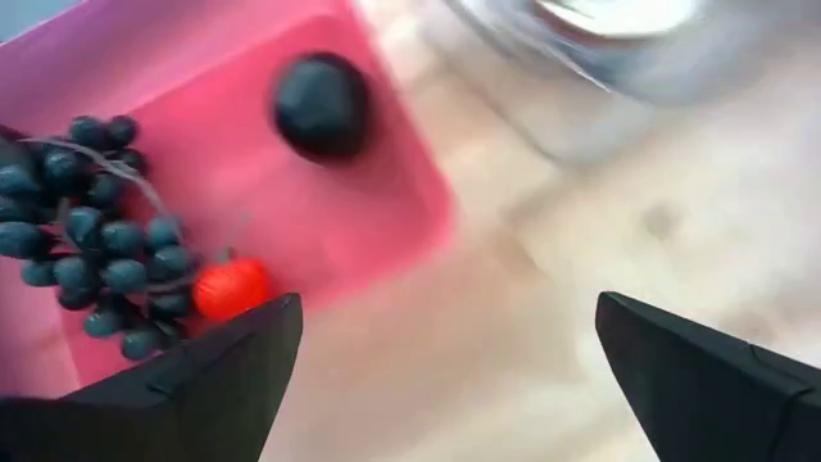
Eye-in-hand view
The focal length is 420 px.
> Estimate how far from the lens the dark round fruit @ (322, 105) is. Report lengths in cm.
19.9 cm.
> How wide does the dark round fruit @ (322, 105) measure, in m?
0.049 m.
